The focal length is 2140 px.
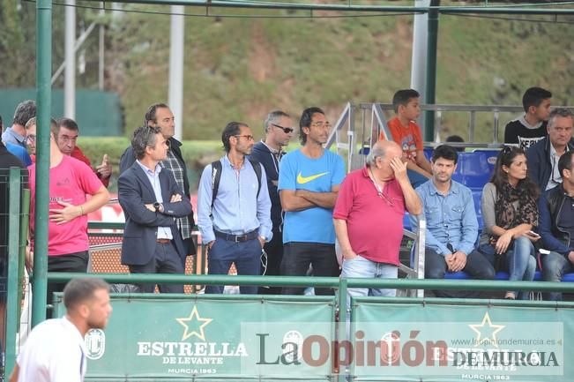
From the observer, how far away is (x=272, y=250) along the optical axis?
21.0 m

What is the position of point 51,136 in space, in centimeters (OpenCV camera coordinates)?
(-178, -41, 1617)

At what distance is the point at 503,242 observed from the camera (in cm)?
1972

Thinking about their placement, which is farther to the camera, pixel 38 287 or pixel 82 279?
pixel 38 287

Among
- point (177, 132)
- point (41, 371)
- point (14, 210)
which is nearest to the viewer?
point (41, 371)

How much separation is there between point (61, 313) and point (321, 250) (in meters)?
4.27

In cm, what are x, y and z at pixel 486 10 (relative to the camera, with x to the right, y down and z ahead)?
(231, -210, 2486)

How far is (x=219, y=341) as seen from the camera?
1576 centimetres

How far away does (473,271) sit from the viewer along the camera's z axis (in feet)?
64.4

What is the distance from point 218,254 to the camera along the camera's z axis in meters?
18.8

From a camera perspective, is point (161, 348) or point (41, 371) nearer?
point (41, 371)

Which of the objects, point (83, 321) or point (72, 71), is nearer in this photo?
point (83, 321)

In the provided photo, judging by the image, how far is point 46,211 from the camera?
608 inches

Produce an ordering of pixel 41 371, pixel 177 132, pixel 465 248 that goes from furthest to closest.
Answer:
pixel 177 132, pixel 465 248, pixel 41 371

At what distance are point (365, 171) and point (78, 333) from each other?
720 centimetres

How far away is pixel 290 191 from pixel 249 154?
1.76 metres

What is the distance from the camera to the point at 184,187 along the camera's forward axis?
18.9 meters

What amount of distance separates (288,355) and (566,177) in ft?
16.0

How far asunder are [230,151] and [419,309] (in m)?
3.78

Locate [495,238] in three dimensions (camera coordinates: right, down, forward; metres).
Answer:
(1.95, 0.44, 19.98)

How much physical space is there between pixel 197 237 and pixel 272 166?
2.57 meters

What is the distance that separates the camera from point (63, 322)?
11.3 m

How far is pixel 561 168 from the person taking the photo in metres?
19.9
